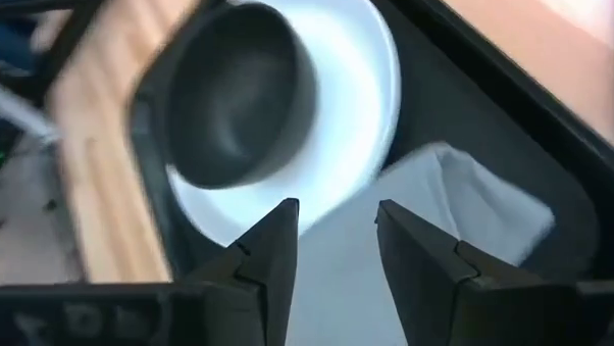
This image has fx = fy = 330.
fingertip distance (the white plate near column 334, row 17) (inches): 9.6
